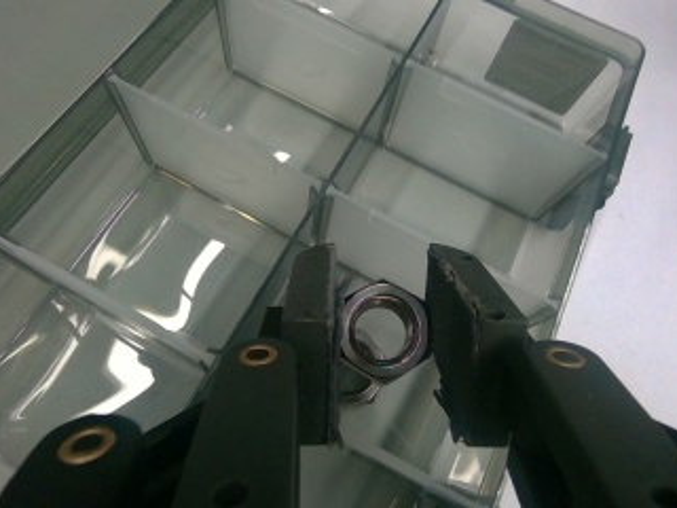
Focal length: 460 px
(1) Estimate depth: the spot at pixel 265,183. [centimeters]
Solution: 13.1
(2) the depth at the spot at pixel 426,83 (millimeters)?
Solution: 135
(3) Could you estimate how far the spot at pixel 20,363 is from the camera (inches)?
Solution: 5.2
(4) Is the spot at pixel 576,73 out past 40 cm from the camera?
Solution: no
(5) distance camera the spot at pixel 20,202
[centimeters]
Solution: 11.5
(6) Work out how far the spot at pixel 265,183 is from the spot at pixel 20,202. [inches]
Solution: 2.4
